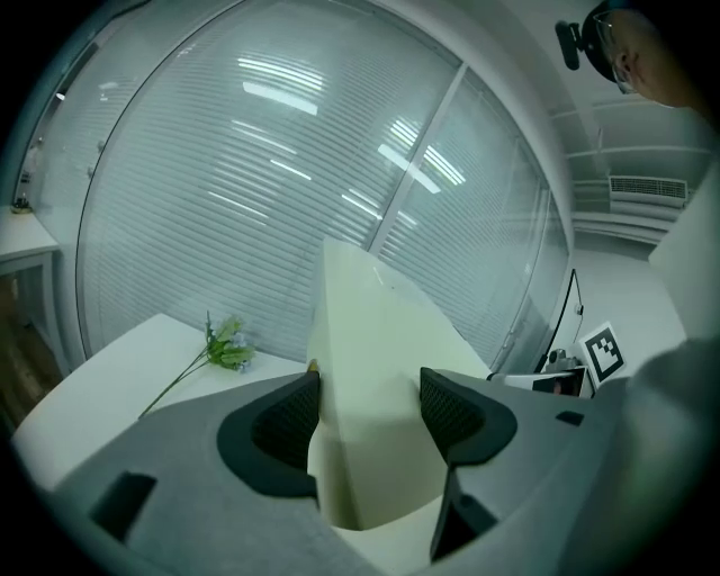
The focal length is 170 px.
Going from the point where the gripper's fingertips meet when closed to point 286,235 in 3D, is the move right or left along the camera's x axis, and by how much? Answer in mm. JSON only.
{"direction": "left", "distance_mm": 206}

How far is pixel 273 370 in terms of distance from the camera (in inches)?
15.18

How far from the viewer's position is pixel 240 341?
317 millimetres

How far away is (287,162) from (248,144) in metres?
0.124

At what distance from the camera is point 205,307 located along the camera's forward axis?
1.242ft

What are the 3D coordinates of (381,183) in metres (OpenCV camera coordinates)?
(0.060, -0.309, 0.459)

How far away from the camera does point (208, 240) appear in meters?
0.347

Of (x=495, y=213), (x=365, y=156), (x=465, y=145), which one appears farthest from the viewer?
(x=495, y=213)

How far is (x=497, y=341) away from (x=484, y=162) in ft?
3.248

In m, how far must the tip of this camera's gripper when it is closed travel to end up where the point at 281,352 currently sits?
0.474

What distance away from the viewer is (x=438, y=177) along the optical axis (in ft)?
1.674

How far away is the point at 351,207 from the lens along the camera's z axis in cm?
45.2

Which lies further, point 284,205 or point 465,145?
point 465,145

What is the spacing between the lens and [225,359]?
29.3cm

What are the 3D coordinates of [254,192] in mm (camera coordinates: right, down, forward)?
(-274, -243, 361)

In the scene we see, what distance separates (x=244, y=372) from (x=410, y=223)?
62.3cm

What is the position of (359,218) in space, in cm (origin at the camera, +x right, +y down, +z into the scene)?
(-0.6, -19.7, 46.6)

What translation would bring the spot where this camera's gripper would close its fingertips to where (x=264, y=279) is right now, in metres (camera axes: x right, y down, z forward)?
(-0.270, -0.075, 0.313)

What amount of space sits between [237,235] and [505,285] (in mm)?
1180

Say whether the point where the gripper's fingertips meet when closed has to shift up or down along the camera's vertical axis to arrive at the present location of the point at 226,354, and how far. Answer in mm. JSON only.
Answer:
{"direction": "down", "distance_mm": 92}

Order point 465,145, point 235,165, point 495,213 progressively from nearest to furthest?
1. point 235,165
2. point 465,145
3. point 495,213

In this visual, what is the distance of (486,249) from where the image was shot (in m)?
0.657

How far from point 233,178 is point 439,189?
2.093 ft

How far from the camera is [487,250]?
660 mm

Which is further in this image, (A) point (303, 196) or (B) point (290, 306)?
(B) point (290, 306)

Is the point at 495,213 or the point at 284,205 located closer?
the point at 284,205

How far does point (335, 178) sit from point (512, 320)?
1253 mm
